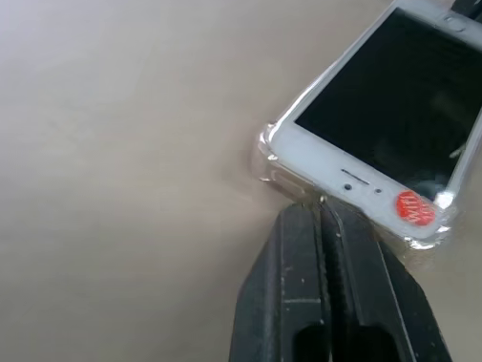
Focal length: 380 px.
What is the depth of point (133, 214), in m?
0.102
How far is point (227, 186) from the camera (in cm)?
11.5
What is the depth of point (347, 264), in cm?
6.5
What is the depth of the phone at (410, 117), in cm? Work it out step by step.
Physical size ≈ 5.9 cm
Endpoints: (320, 77), (477, 147)
Size in pixels = √((477 - 320)² + (147 - 77)²) = 172 px
Depth = focal length × physical size / size in pixels = 380 × 5.9 / 172 = 13.0 cm
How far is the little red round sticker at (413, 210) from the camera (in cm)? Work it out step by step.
Physical size ≈ 1.2 cm
Endpoints: (398, 196), (429, 224)
Size in pixels = √((429 - 398)² + (224 - 196)²) = 42 px
Depth = focal length × physical size / size in pixels = 380 × 1.2 / 42 = 10.9 cm
